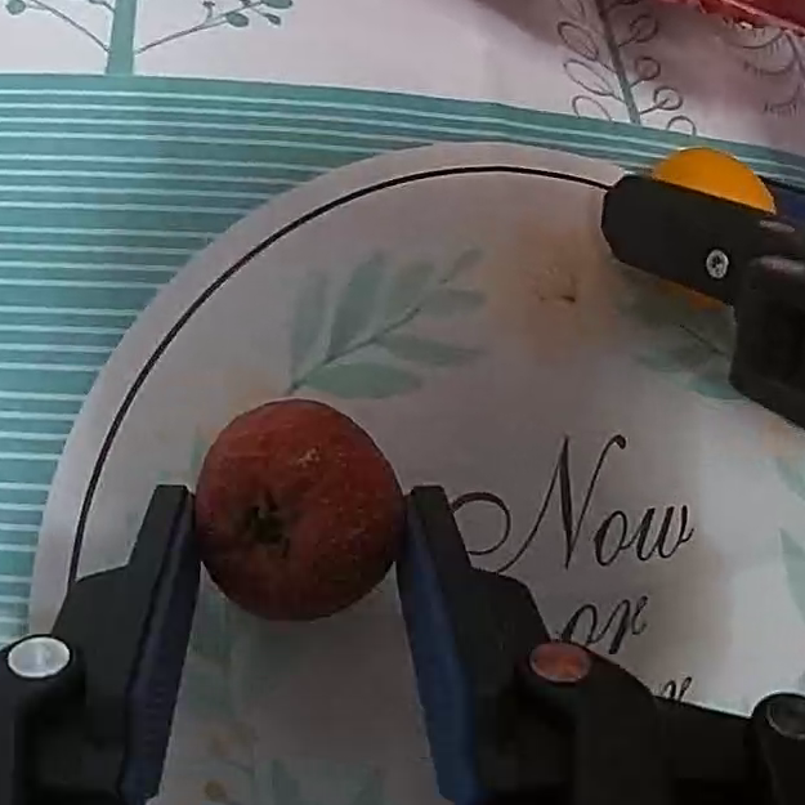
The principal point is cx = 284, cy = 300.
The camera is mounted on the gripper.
> Taking the camera as the origin, where is the dark red lychee? Express it as x, y, z in centimeters along x forward, y left, z up.
(10.5, -0.2, -3.0)
